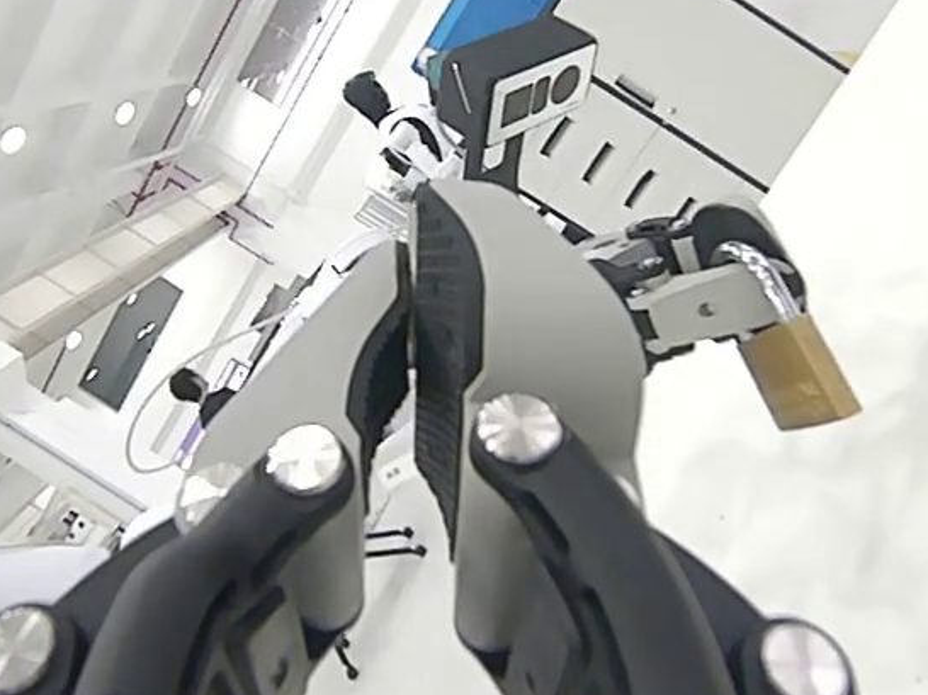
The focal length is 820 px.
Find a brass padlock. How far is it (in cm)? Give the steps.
Location: (796, 374)
Opposite edges: (772, 326), (822, 423)
Size in the image = sqrt((822 - 772)^2 + (423 - 326)^2) = 109 px
Real size ≈ 3.5 cm
Distance from the camera = focal length * real size / size in the image = 820 * 3.5 / 109 = 26.3 cm
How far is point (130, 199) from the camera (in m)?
6.785
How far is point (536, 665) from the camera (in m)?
0.083
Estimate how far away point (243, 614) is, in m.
0.076
